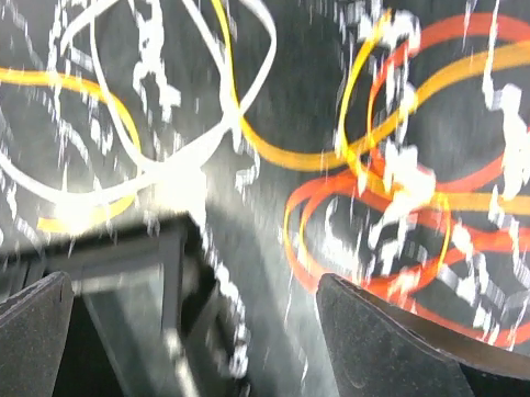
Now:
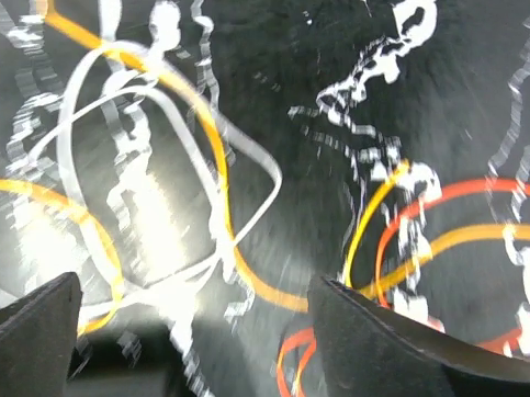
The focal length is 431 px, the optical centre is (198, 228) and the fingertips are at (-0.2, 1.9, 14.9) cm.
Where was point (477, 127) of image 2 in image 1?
out of view
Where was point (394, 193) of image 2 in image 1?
[380, 46]
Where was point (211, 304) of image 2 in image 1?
[222, 176]
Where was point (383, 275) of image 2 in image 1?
[374, 127]
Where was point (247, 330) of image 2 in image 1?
[255, 197]
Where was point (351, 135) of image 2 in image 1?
out of view
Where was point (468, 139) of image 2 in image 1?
out of view
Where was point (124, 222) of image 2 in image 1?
[146, 102]
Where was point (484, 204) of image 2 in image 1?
[461, 45]
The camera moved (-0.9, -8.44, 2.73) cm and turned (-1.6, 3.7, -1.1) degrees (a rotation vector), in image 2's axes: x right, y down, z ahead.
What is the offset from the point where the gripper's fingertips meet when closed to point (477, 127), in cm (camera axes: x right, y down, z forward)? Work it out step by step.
Match in image 1: out of view, so can't triangulate
Estimated depth ~ 18.2 cm
Right of the camera ~ 12.0 cm
Down from the camera ~ -4.3 cm
From the fingertips = (right, down, depth) - fingertips = (12.0, -4.3, 18.2) - (-0.2, 1.9, 14.9) = (12.2, -6.2, 3.3) cm
Between the fingers? no
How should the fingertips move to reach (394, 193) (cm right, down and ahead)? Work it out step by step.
Match in image 1: (380, 46)
Lens distortion: small
Corrected for the turn = (380, 46) rotated by (1.6, -3.7, 1.1) degrees = (353, 40)
Parallax in y = 40 - 193 = -153 px
Pixels from centre = 40 - 228 = -188 px
Depth = (focal length * move down - pixels from centre * move ahead) / parallax = (431 * (-8.44) - (-188) * 2.73) / (-153) = (-3637.64 - (-513.24)) / (-153) = -3124.4 / (-153) = 20.4 cm
Right of the camera = (x - centre x) * depth / focal length = (394 - 198) * 20.4 / 431 = 9.3 cm
Down from the camera = (y - centre y) * depth / focal length = (193 - 228) * 20.4 / 431 = -1.7 cm
From the fingertips = (right, down, depth) - fingertips = (9.3, -1.7, 20.4) - (-0.2, 1.9, 14.9) = (9.5, -3.6, 5.5) cm
Between the fingers? no
